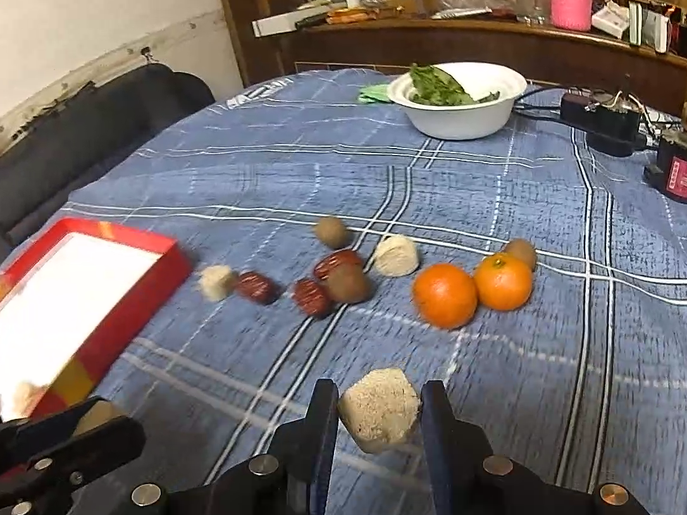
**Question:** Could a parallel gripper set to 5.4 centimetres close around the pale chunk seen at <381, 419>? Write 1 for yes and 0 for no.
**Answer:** 1

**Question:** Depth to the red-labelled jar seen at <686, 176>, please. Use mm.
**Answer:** 248 millimetres

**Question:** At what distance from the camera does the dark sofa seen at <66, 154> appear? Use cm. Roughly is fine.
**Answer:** 90 centimetres

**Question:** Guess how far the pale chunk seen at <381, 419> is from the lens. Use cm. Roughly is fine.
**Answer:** 11 centimetres

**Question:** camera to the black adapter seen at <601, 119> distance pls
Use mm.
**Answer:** 310 millimetres

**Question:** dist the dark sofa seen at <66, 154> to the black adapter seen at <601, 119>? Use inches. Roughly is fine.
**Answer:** 55 inches

